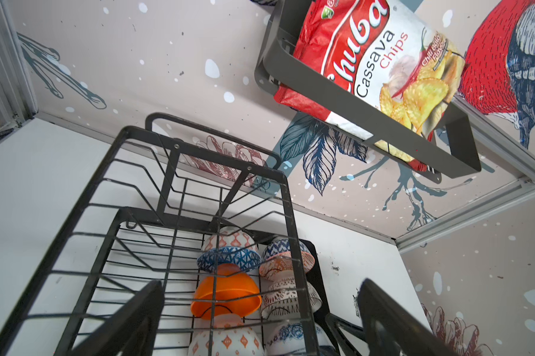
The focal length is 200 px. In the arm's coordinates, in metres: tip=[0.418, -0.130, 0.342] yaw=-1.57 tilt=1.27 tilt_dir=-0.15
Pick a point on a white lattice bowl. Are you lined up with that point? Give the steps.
White lattice bowl: at (281, 301)
Going straight down, the gripper lands at: (158, 354)
Error right in the image ≈ 0.168 m
Error up in the image ≈ 0.065 m
Image right, in the arm's axes = (cos(yaw), sin(yaw)) = (cos(-1.57), sin(-1.57)) = (0.001, -1.000)
Image up, in the arm's axes = (-sin(yaw), cos(yaw)) = (1.000, 0.001)
Move = error right · image right + error up · image up = 0.168 · (0.001, -1.000) + 0.065 · (1.000, 0.001) = (0.065, -0.168) m
New position = tip + move = (0.418, -0.130) + (0.065, -0.168) = (0.483, -0.298) m
Length of the move = √(0.065² + (-0.168)²) = 0.180 m
Lined up (within 0.02 m)? 0.180 ≥ 0.02, so no
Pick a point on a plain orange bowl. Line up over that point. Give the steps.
Plain orange bowl: at (237, 286)
Going straight down, the gripper lands at: (158, 354)
Error right in the image ≈ 0.074 m
Error up in the image ≈ 0.068 m
Image right, in the arm's axes = (cos(yaw), sin(yaw)) = (cos(-1.57), sin(-1.57)) = (0.001, -1.000)
Image up, in the arm's axes = (-sin(yaw), cos(yaw)) = (1.000, 0.001)
Move = error right · image right + error up · image up = 0.074 · (0.001, -1.000) + 0.068 · (1.000, 0.001) = (0.068, -0.074) m
New position = tip + move = (0.418, -0.130) + (0.068, -0.074) = (0.486, -0.204) m
Length of the move = √(0.068² + (-0.074)²) = 0.100 m
Lined up before moving (within 0.02 m)? 0.100 ≥ 0.02, so no
